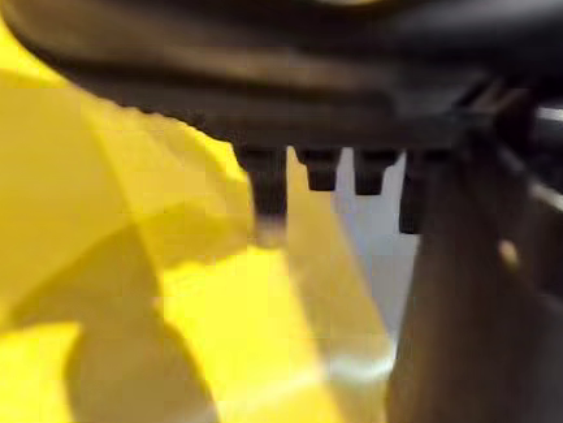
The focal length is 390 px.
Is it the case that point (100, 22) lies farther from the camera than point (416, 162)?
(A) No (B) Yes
(A)
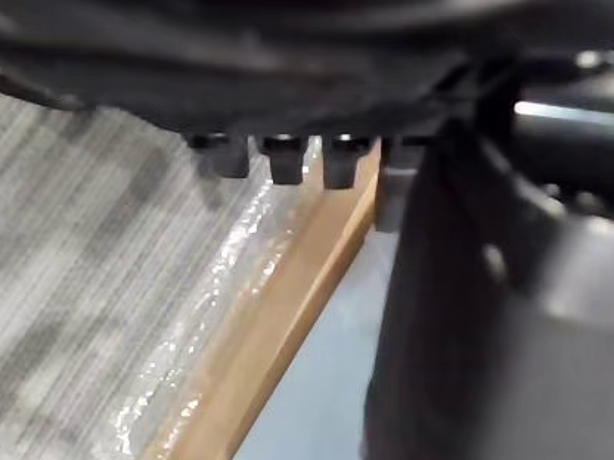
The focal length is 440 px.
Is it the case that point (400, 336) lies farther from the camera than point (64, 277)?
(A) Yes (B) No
(B)
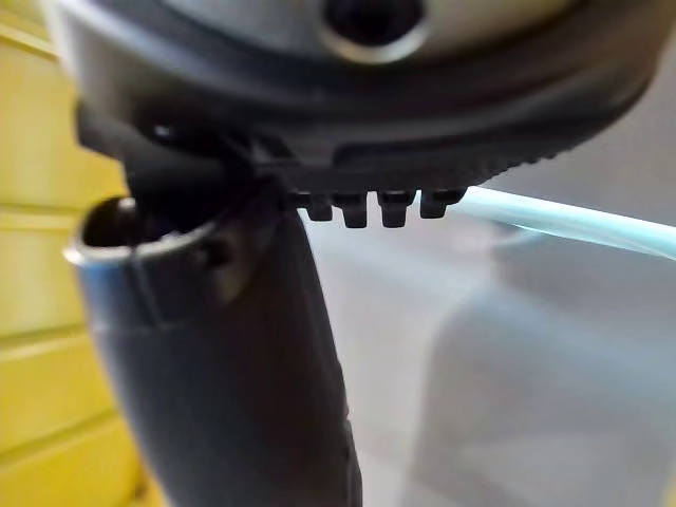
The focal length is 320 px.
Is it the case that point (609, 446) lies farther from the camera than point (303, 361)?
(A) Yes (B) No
(A)
